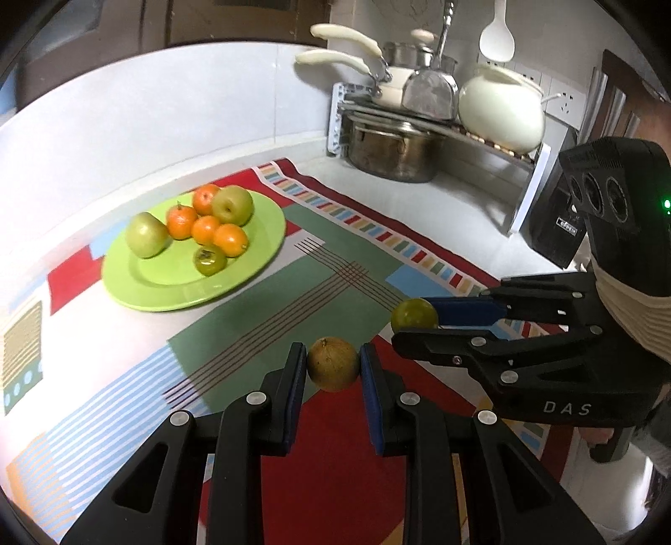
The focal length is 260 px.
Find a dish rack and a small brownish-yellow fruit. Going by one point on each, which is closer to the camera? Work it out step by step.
Dish rack: pixel (419, 122), depth: about 34.3 cm
Small brownish-yellow fruit: pixel (334, 364), depth: about 11.2 cm
Compare the depths: 11.2 < 34.3
Closer to the camera: small brownish-yellow fruit
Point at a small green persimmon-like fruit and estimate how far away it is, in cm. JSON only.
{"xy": [209, 260], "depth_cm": 21.0}
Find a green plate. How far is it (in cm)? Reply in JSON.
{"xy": [168, 285], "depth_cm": 20.9}
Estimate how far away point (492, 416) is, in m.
0.063
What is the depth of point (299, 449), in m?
0.134
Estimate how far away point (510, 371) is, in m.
0.074
